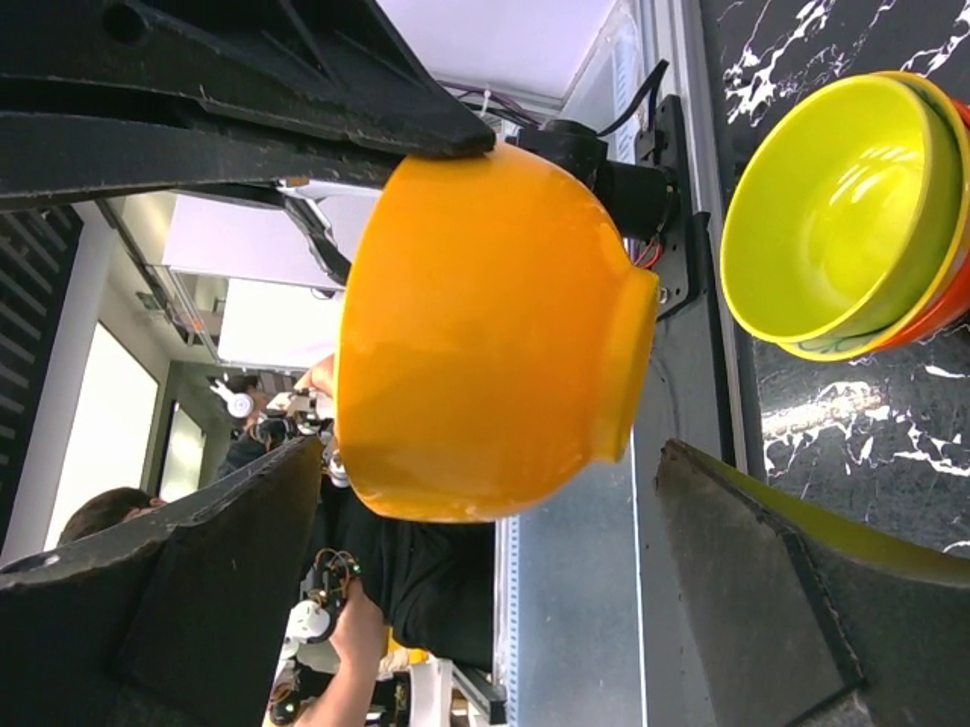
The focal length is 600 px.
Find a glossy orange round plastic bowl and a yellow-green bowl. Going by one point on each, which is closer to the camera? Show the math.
Glossy orange round plastic bowl: pixel (496, 329), depth ~ 12.2 cm
Yellow-green bowl: pixel (840, 223), depth ~ 28.7 cm
Depths: 12.2 < 28.7
Closer: glossy orange round plastic bowl
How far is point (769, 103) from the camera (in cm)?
40.9
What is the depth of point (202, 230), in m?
2.183
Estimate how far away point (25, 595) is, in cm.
5.6
